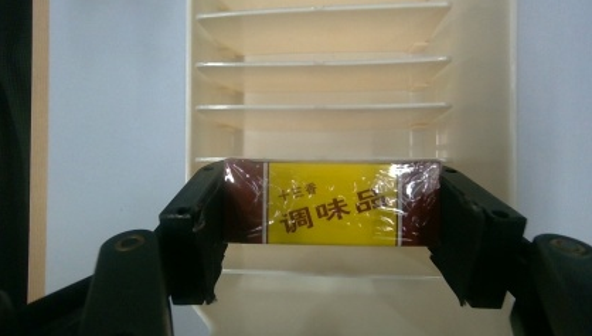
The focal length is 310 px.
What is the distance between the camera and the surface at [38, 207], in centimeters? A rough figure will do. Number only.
25

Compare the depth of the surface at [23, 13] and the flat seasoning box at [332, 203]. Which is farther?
surface at [23, 13]

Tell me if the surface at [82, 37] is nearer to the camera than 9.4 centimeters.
no

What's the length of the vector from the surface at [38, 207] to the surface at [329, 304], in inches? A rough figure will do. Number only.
10

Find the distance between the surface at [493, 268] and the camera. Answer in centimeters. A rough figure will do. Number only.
7

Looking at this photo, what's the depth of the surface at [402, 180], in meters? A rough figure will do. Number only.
0.07

